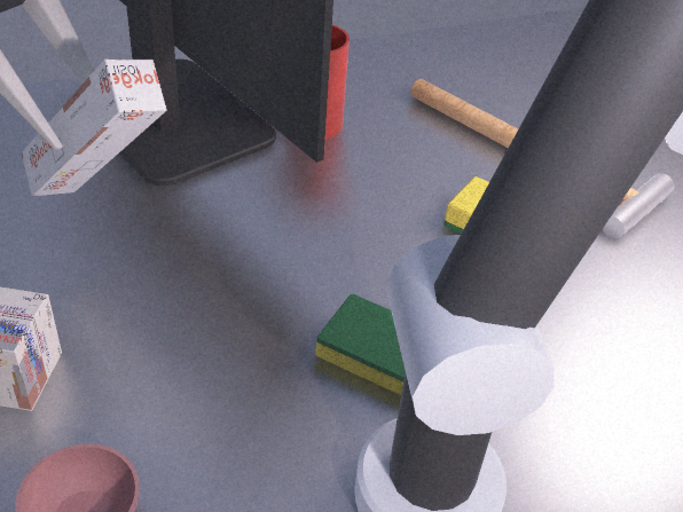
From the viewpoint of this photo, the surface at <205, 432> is 701 mm away.
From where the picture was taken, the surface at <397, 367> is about 733 mm away.
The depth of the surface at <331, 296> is 826 mm.
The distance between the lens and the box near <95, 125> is 670 mm.
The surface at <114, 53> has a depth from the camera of 2684 mm.
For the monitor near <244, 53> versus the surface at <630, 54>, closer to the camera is the surface at <630, 54>.
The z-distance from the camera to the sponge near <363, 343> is 751 mm.
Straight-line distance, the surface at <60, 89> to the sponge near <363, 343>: 555 mm.
